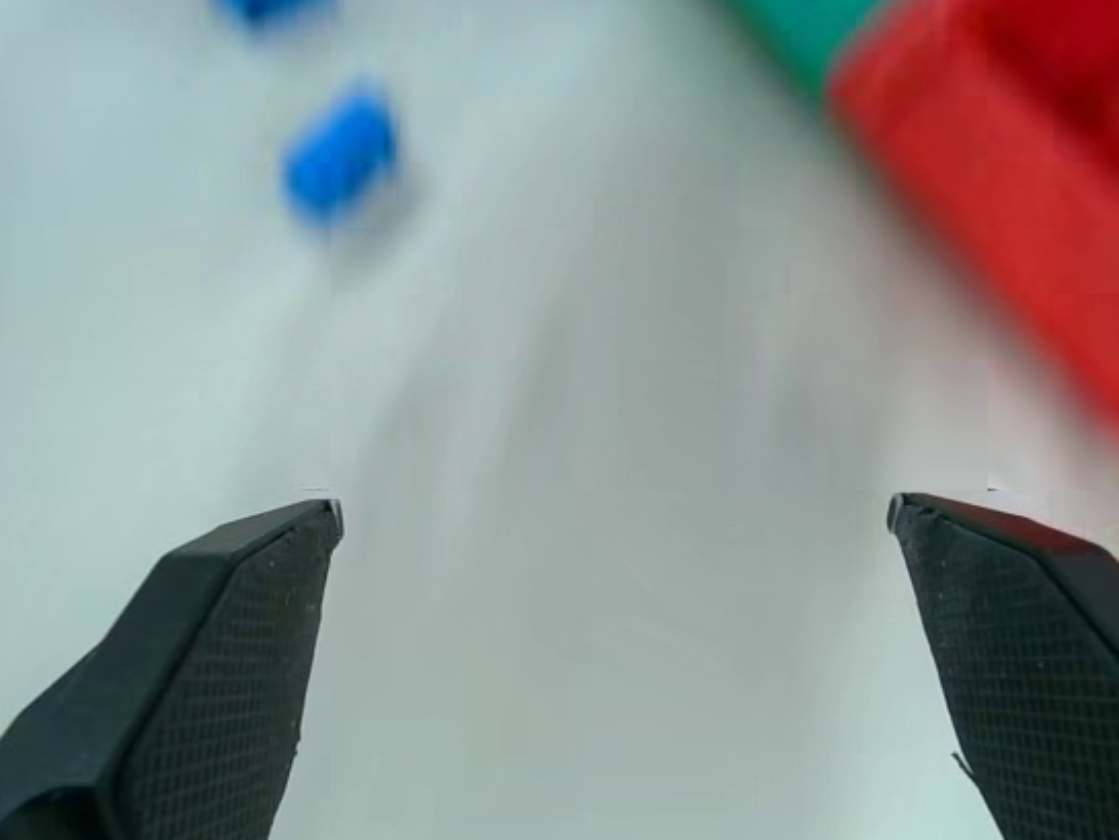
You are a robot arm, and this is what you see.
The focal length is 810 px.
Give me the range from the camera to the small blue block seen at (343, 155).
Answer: I'd say 7.4 in.
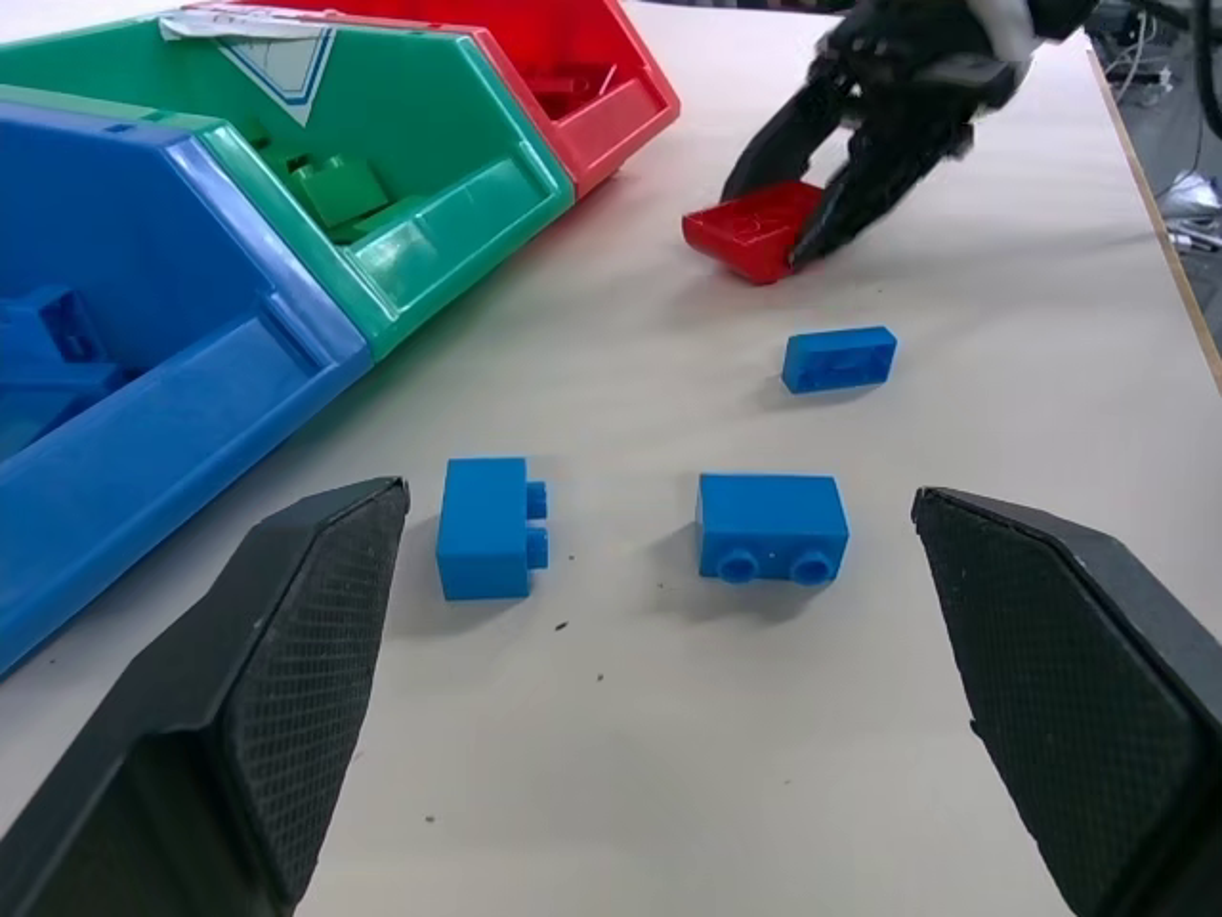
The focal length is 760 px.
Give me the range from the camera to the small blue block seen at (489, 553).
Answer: I'd say 6.2 in.
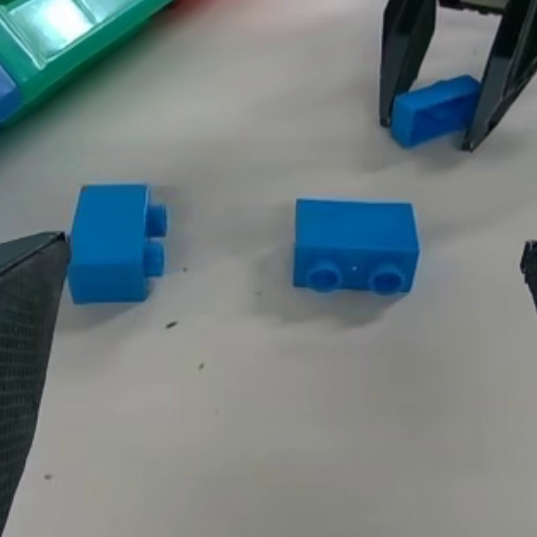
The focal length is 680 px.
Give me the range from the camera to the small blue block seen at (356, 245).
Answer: I'd say 6.7 in.
